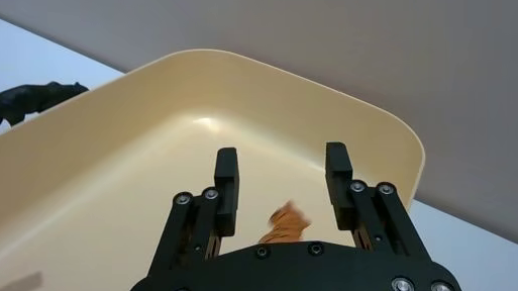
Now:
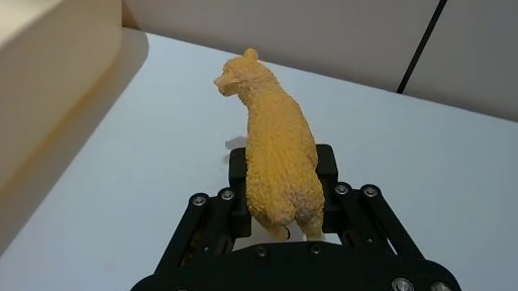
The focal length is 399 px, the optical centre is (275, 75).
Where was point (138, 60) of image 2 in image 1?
hidden
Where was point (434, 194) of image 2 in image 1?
out of view
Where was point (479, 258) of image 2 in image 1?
out of view
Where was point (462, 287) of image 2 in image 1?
out of view
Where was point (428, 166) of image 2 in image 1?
out of view
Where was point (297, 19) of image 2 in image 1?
out of view
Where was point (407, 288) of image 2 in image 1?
on the gripper
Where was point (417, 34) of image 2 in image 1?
out of view
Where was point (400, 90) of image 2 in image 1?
out of view
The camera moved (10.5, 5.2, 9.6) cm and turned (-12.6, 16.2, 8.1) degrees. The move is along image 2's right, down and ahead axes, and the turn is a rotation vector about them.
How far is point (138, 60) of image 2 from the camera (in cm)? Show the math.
Match in image 1: hidden, so can't triangulate
Estimated depth ~ 27.0 cm
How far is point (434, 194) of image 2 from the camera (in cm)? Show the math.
Match in image 1: out of view, so can't triangulate
Estimated depth ~ 24.2 cm
